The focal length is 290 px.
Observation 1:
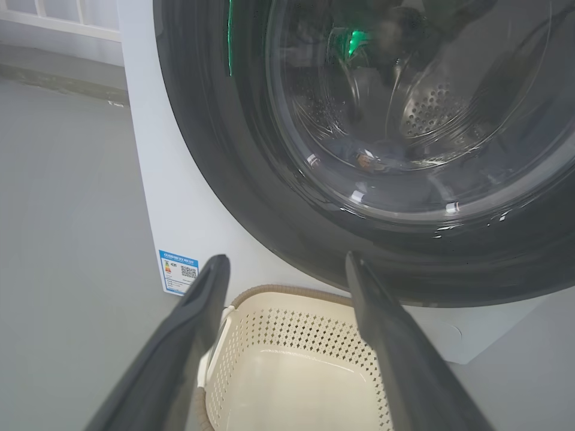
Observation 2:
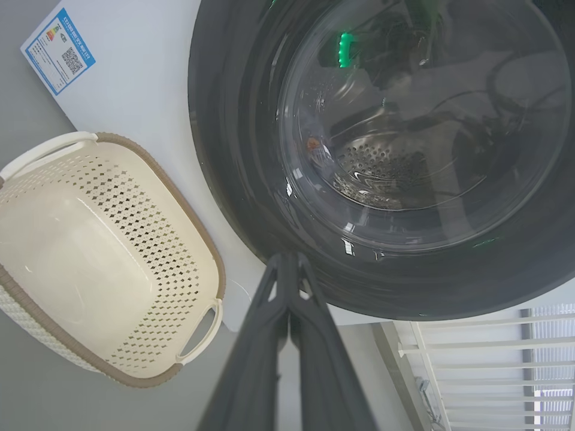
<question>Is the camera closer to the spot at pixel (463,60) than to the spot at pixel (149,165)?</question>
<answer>yes</answer>
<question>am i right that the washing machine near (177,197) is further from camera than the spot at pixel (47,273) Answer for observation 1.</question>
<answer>no</answer>
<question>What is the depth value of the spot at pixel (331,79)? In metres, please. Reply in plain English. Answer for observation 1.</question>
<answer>From the lens, the spot at pixel (331,79) is about 0.290 metres away.</answer>
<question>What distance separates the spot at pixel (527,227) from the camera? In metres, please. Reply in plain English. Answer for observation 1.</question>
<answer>The distance between the lens and the spot at pixel (527,227) is 0.294 metres.</answer>
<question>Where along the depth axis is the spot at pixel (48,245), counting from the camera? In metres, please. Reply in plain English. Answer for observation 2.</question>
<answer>The picture puts the spot at pixel (48,245) at a depth of 0.411 metres.</answer>
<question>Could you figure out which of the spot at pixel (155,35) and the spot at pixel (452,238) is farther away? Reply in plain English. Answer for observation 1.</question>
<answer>In terms of distance to the camera, between the spot at pixel (155,35) and the spot at pixel (452,238) the larger belongs to the spot at pixel (452,238).</answer>
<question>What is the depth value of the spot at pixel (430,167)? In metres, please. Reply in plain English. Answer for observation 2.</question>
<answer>The spot at pixel (430,167) lies at roughly 0.336 metres from the camera.</answer>
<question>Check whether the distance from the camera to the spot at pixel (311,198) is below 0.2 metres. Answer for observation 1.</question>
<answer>no</answer>
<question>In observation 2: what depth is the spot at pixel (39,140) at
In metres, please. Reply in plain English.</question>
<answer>The distance between the camera and the spot at pixel (39,140) comes out to 0.422 metres.</answer>
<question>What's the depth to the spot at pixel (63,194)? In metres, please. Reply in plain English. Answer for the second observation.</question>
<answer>Looking through the camera, the spot at pixel (63,194) is about 0.438 metres away.</answer>
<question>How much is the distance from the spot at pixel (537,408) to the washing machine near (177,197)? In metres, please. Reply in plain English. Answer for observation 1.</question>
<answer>The actual distance between the spot at pixel (537,408) and the washing machine near (177,197) is close to 0.696 metres.</answer>
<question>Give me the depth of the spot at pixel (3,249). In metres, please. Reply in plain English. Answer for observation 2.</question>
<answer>The spot at pixel (3,249) has a depth from the camera of 0.363 metres.</answer>
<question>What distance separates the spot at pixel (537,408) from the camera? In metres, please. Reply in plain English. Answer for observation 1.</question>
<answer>The camera is separated from the spot at pixel (537,408) by 0.487 metres.</answer>
